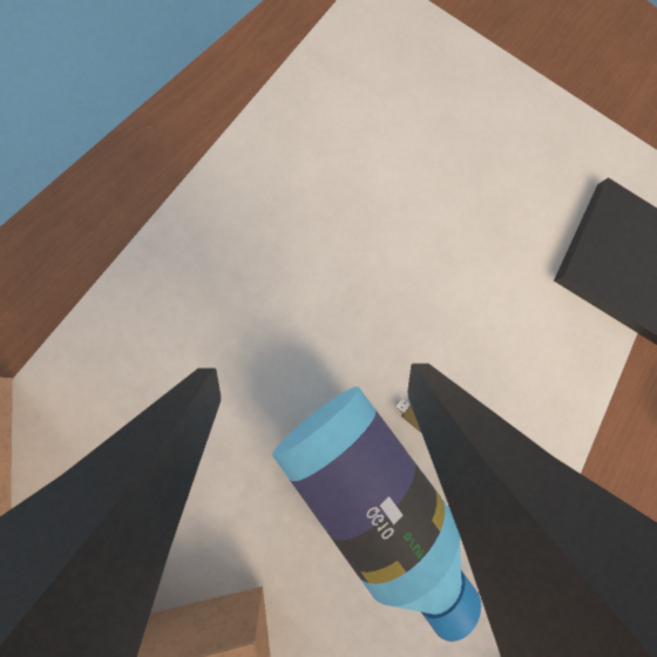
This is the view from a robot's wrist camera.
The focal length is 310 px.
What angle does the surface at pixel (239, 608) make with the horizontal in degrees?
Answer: 90
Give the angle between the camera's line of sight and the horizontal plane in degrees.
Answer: 79
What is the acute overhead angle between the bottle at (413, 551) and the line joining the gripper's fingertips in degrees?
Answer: 54
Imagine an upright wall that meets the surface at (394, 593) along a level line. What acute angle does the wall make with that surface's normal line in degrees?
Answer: 36
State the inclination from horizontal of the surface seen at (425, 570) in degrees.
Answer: 0
